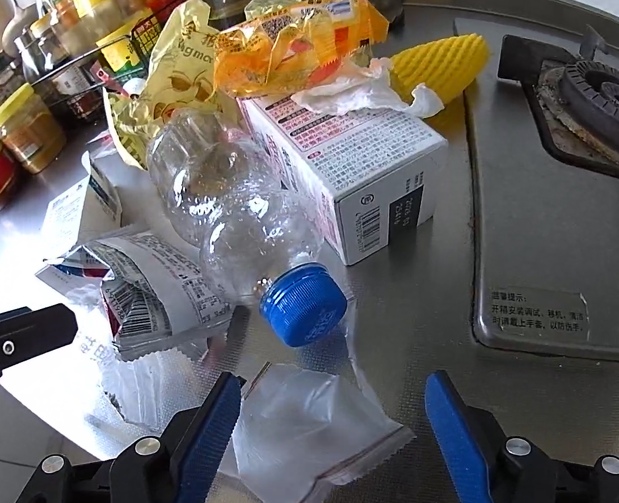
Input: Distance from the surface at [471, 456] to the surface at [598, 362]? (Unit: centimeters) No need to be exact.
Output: 12 cm
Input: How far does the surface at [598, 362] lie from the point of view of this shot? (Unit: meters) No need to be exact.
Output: 0.12 m
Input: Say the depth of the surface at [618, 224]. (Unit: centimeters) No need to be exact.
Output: 15 cm
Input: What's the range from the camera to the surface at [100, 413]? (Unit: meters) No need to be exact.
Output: 0.16 m
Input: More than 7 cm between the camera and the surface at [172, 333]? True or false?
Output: true
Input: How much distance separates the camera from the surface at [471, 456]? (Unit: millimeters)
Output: 66 mm
